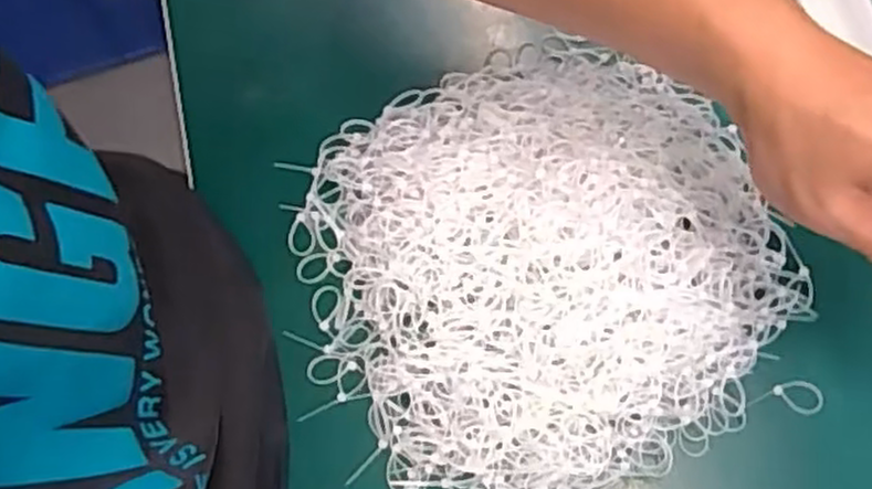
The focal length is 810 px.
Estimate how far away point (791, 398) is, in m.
0.38
